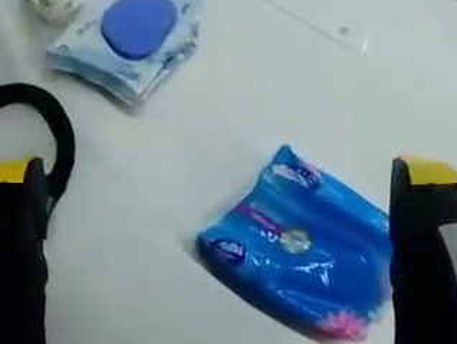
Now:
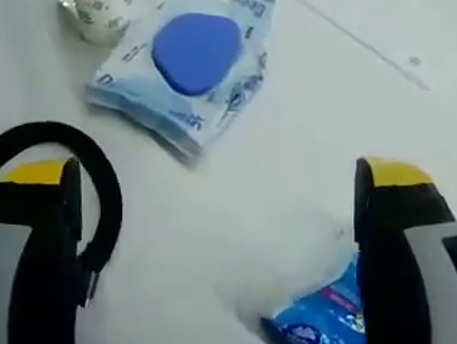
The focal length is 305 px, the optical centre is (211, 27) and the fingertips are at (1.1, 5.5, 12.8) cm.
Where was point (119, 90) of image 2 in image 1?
[73, 56]
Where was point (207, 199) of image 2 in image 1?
[146, 139]
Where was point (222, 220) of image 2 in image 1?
[158, 156]
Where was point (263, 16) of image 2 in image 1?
out of view
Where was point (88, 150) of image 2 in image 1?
[48, 106]
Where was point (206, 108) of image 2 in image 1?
[145, 68]
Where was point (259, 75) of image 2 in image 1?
[191, 42]
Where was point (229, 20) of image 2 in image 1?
[167, 0]
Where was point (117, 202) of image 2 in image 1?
[70, 142]
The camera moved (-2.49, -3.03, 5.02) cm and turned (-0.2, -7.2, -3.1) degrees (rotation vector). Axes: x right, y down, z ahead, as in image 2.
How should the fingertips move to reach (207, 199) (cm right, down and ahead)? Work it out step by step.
In image 1: (146, 139)
Lens distortion: too large to triangulate
Depth by eye ≈ 18.6 cm
Right of the camera ≈ -0.3 cm
Down from the camera ≈ 11.8 cm
From the fingertips = (right, down, depth) - fingertips = (-0.3, 11.8, 18.6) - (1.1, 5.5, 12.8) = (-1.4, 6.3, 5.8) cm
Would closing now pinch that exact spot? no
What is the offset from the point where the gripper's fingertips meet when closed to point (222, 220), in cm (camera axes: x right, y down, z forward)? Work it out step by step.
In image 1: (158, 156)
Lens distortion: too large to triangulate
Depth by eye ≈ 17.3 cm
Right of the camera ≈ 0.7 cm
Down from the camera ≈ 12.8 cm
From the fingertips = (right, down, depth) - fingertips = (0.7, 12.8, 17.3) - (1.1, 5.5, 12.8) = (-0.4, 7.3, 4.5) cm
Would closing now pinch that exact spot? no
